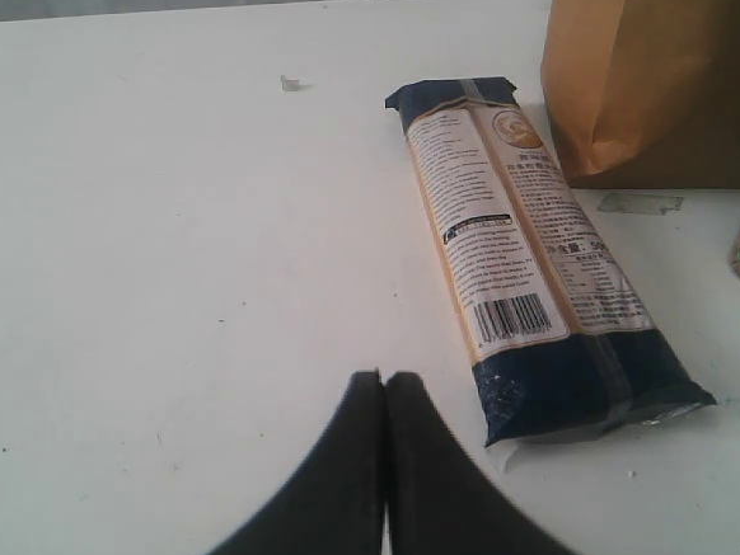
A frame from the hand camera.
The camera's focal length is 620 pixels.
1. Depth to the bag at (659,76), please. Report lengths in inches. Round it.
13 in.
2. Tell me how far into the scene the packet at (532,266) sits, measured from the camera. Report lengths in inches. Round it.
12 in.
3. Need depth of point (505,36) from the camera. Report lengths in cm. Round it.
59 cm.
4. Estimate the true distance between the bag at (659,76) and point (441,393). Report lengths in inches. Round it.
8 in.
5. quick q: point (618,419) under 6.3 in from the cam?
Nope.
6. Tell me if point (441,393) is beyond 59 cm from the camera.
Nope.
